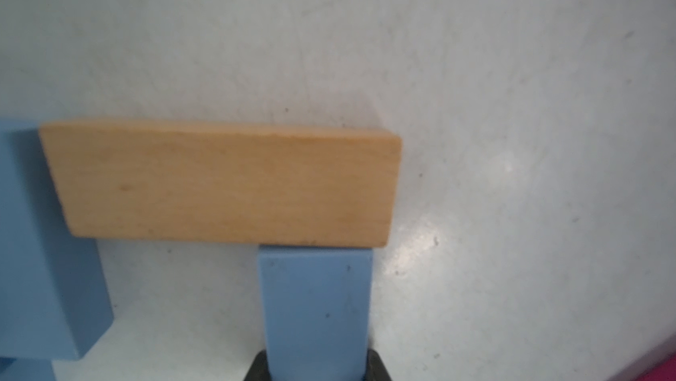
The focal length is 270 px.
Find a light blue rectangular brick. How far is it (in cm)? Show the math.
Pixel: (316, 281)
Opposite edges: (265, 334), (368, 337)
Size in pixels = √((368 − 265)² + (337 − 334)²) = 103 px
Physical size ≈ 2.8 cm
Distance from the camera = focal length × physical size ÷ size in pixels = 270 × 2.8 ÷ 103 = 7.3 cm
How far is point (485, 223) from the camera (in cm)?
7.9
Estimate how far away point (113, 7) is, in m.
0.06
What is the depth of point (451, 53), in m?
0.06
